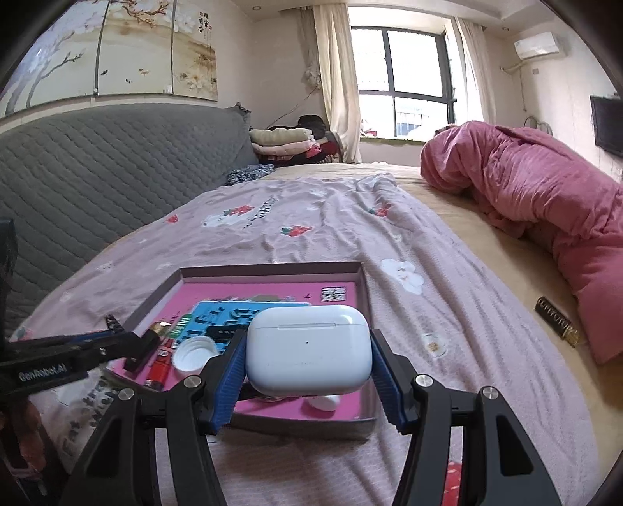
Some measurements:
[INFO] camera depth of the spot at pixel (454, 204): 2.3 feet
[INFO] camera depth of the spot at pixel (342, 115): 7.2 feet
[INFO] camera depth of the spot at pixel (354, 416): 0.5 feet
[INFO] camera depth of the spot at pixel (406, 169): 4.5 feet
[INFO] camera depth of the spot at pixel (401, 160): 8.4 feet
